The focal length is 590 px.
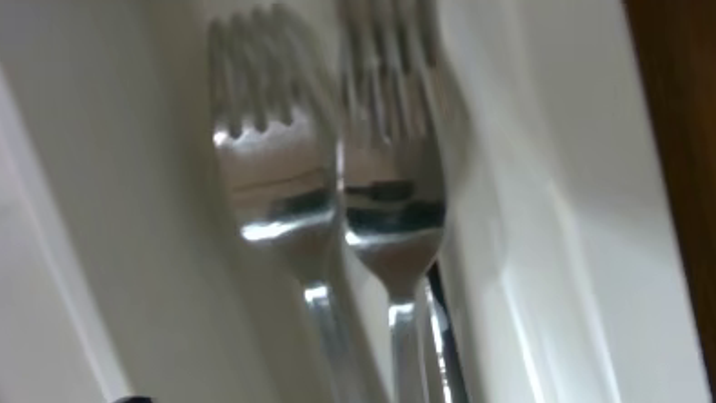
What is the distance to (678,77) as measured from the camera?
0.504 feet

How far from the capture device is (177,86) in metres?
0.165

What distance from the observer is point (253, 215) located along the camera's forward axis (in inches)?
6.08

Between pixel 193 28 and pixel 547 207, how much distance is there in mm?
104

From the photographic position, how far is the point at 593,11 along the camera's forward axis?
4.44 inches

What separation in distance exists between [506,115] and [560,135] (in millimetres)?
35

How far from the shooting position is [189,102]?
0.542 feet

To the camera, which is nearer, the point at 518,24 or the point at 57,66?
the point at 518,24

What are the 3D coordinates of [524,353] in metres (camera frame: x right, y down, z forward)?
(0.050, 0.046, 0.172)

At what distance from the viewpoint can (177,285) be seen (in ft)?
0.515

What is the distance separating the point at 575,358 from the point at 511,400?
0.081 feet

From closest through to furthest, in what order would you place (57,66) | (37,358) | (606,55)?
(606,55)
(57,66)
(37,358)

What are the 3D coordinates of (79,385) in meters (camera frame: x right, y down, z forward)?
(-0.081, 0.054, 0.182)

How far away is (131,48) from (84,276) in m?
0.064

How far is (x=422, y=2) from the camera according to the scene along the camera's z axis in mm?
156

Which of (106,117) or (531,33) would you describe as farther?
(106,117)

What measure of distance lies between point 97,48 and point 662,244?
0.453ft

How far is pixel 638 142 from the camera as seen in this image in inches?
4.54

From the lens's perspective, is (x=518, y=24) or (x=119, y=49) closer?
(x=518, y=24)

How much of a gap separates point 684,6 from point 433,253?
0.096 metres

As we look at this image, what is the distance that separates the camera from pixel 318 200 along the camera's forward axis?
153mm

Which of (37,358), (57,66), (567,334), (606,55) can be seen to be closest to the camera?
(606,55)

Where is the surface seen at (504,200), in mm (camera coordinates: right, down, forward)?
(42, 0, 164)
